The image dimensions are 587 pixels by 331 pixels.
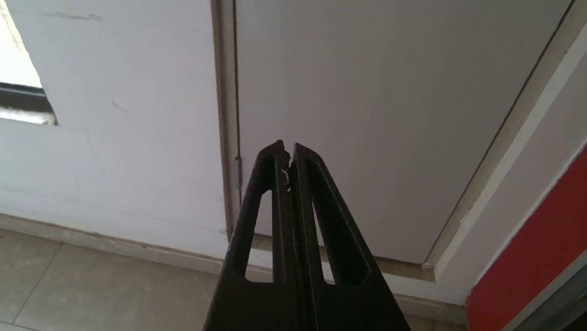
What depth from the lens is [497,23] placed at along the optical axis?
26.01 inches

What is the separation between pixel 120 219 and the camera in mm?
1145

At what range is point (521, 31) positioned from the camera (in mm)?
665

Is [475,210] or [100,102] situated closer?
[100,102]

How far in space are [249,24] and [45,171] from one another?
71.0 cm

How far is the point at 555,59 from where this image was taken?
688 millimetres

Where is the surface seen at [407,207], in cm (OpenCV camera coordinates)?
(25.3, 9.4, 97.2)

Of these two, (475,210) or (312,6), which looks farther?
(475,210)

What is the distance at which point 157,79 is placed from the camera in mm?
786

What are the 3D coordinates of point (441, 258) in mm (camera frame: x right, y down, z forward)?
(360, 229, 1070)

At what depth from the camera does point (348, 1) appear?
664 millimetres

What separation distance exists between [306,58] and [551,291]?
0.579 m

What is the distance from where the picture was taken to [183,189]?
1009 mm

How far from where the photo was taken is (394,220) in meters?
1.012

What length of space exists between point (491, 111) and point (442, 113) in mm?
79

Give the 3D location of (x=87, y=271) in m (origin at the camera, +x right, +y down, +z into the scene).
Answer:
(-0.621, 0.321, 1.207)

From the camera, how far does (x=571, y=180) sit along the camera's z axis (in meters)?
0.764

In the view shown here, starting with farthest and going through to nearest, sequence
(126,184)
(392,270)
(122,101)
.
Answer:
(392,270) > (126,184) > (122,101)

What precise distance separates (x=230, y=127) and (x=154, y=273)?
60.3 centimetres

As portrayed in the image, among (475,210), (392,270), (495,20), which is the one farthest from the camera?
(392,270)

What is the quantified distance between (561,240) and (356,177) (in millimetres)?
379

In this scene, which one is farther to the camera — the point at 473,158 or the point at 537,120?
the point at 473,158

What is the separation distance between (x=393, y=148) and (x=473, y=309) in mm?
476
